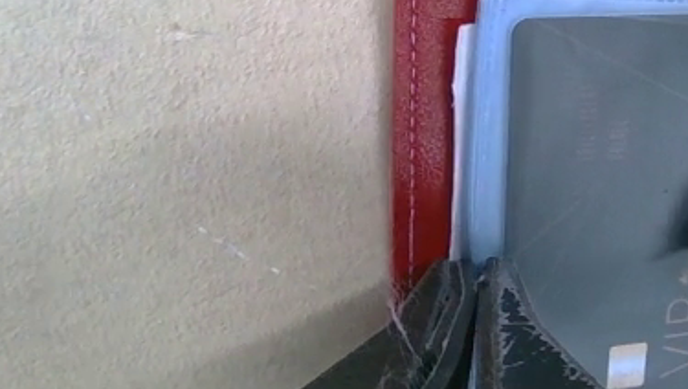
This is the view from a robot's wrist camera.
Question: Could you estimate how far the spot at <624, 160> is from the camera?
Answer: That's 14.7 centimetres.

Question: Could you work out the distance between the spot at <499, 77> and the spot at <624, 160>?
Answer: Straight line: 3.1 centimetres.

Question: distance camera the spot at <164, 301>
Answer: 14.7 centimetres or so.

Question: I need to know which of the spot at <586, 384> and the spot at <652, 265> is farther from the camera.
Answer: The spot at <652, 265> is farther.

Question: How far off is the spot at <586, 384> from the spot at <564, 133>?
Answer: Just about 7.1 centimetres.

